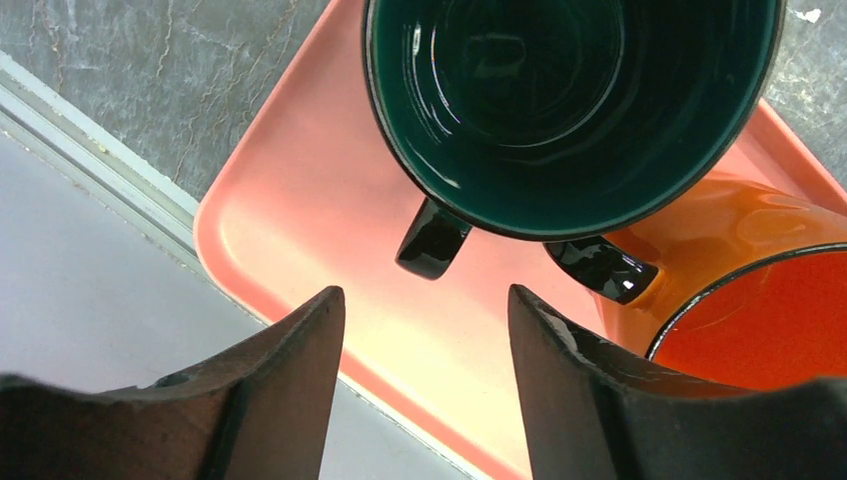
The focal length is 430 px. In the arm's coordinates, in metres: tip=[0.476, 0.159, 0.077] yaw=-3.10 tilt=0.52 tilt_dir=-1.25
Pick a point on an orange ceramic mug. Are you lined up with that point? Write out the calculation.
Orange ceramic mug: pixel (715, 277)
Where the gripper would land: (444, 233)
Offset right in the picture: about 0.079 m
Offset up in the picture: about 0.024 m, ignoring height (the point only appears below the landing spot because of the viewpoint)
Picture right, in the arm's axes = (cos(yaw), sin(yaw)) = (cos(-3.10), sin(-3.10)) = (-0.999, -0.042)
Picture up, in the arm's axes = (-sin(yaw), cos(yaw)) = (0.042, -0.999)
Move = offset right * picture right + offset up * picture up = 0.079 * (-0.999, -0.042) + 0.024 * (0.042, -0.999) = (-0.078, -0.027) m
New position = tip + move = (0.476, 0.159) + (-0.078, -0.027) = (0.398, 0.132) m
Distance to move = sqrt((-0.078)^2 + (-0.027)^2) = 0.083 m
Lined up (within 0.02 m)? 0.083 >= 0.02, so no
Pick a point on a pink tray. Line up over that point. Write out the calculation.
Pink tray: pixel (310, 204)
Where the gripper would land: (444, 233)
Offset right in the picture: about -0.065 m
Offset up in the picture: about 0.013 m
Picture right, in the arm's axes = (cos(yaw), sin(yaw)) = (cos(-3.10), sin(-3.10)) = (-0.999, -0.042)
Picture up, in the arm's axes = (-sin(yaw), cos(yaw)) = (0.042, -0.999)
Move = offset right * picture right + offset up * picture up = -0.065 * (-0.999, -0.042) + 0.013 * (0.042, -0.999) = (0.065, -0.010) m
New position = tip + move = (0.476, 0.159) + (0.065, -0.010) = (0.541, 0.149) m
Distance to move = sqrt(0.065^2 + (-0.010)^2) = 0.066 m
Lined up before the move (within 0.02 m)? 0.066 >= 0.02, so no
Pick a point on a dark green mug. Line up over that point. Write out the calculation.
Dark green mug: pixel (562, 107)
Where the gripper would land: (444, 233)
Offset right in the picture: about 0.045 m
Offset up in the picture: about 0.059 m
Picture right, in the arm's axes = (cos(yaw), sin(yaw)) = (cos(-3.10), sin(-3.10)) = (-0.999, -0.042)
Picture up, in the arm's axes = (-sin(yaw), cos(yaw)) = (0.042, -0.999)
Move = offset right * picture right + offset up * picture up = 0.045 * (-0.999, -0.042) + 0.059 * (0.042, -0.999) = (-0.042, -0.061) m
New position = tip + move = (0.476, 0.159) + (-0.042, -0.061) = (0.434, 0.098) m
Distance to move = sqrt((-0.042)^2 + (-0.061)^2) = 0.074 m
Lined up before the move (within 0.02 m)? 0.074 >= 0.02, so no
